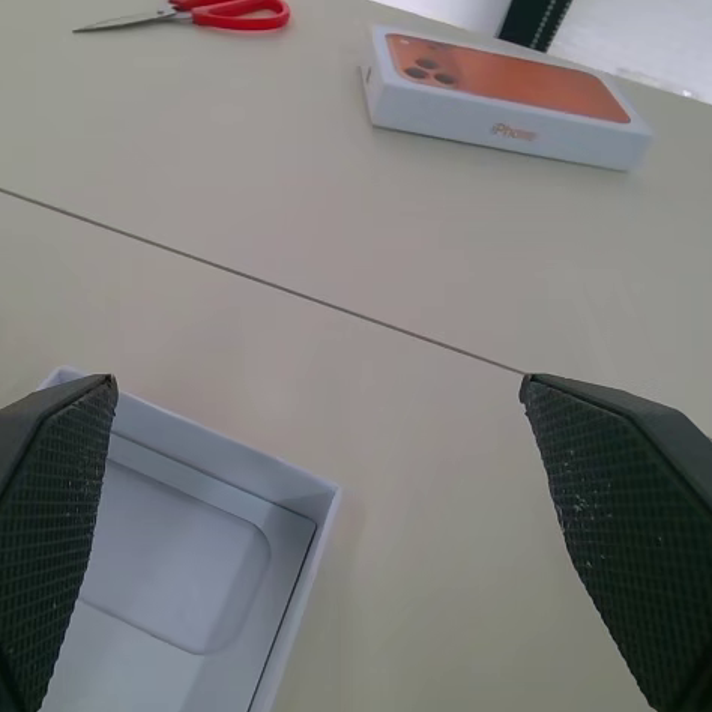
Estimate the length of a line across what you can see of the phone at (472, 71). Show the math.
Physical size ≈ 16.1 cm
Opposite edges: (391, 55), (618, 101)
Size in the image = sqrt((618 - 391)^2 + (101 - 55)^2) = 232 px
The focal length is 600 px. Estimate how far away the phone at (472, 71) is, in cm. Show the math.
Distance from the camera = focal length * physical size / size in the image = 600 * 16.1 / 232 = 41.6 cm
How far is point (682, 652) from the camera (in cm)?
6.4
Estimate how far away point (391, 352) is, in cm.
24.9
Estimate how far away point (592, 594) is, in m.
0.080
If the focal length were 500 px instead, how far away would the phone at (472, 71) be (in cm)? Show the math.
Distance from the camera = focal length * physical size / size in the image = 500 * 16.1 / 232 = 34.7 cm
